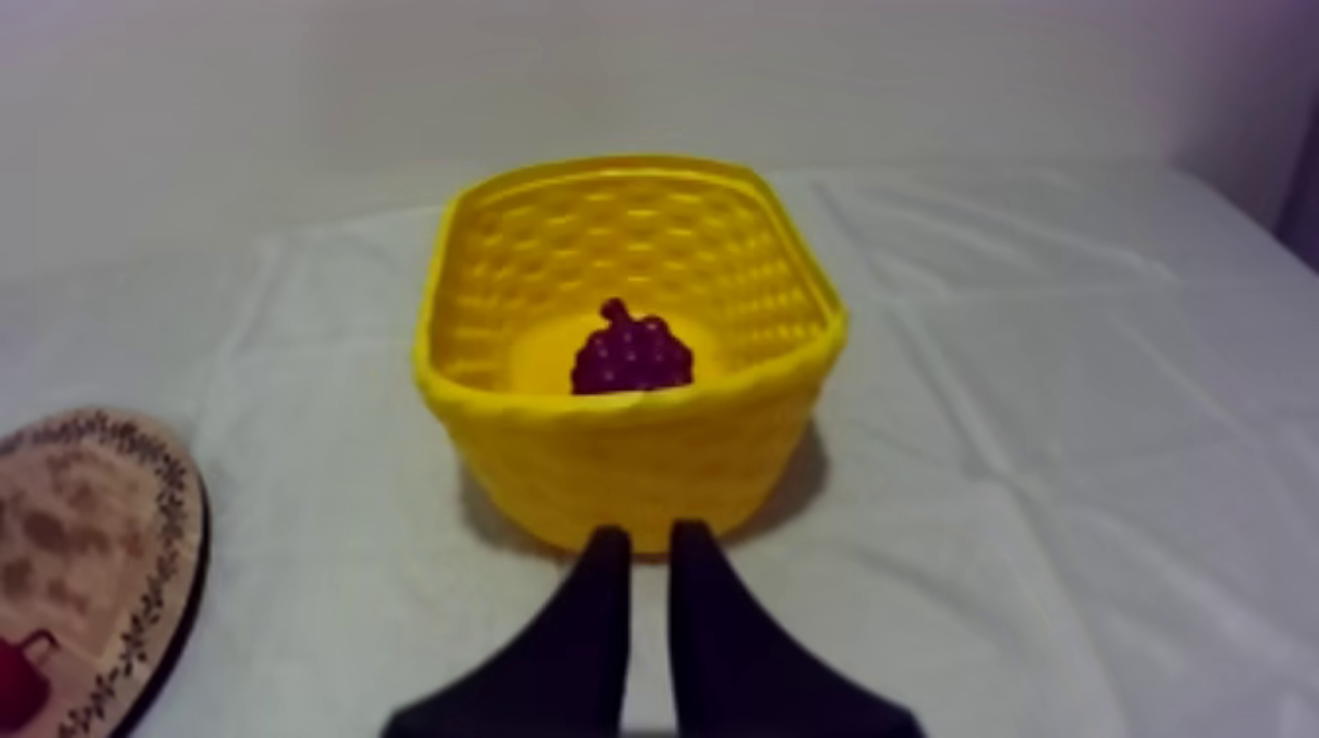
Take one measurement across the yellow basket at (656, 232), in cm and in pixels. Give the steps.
Actual span ~ 16.6 cm
Edge pixels: (415, 355), (837, 355)
Span in pixels = 837 - 415 = 422 px
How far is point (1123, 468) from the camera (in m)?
0.381
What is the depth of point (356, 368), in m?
0.456
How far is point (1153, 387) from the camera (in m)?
0.435
